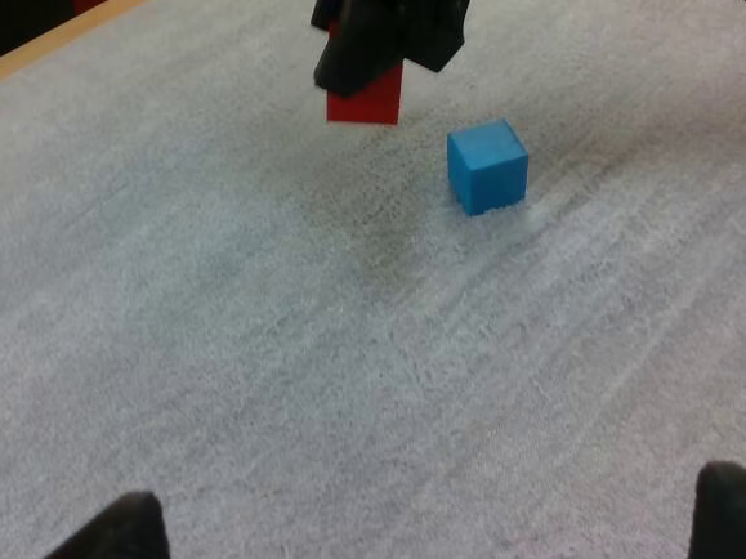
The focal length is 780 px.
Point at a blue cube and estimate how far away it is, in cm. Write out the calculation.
Position in the image: (488, 168)
Edge pixels: (478, 126), (498, 208)
Size in the image = √((498 - 478)² + (208 - 126)²) = 84 px
True size ≈ 4.9 cm
Depth = focal length × true size / size in the image = 780 × 4.9 / 84 = 45.5 cm
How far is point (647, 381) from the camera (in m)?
0.377
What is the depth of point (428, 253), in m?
0.443
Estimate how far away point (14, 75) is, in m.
0.588
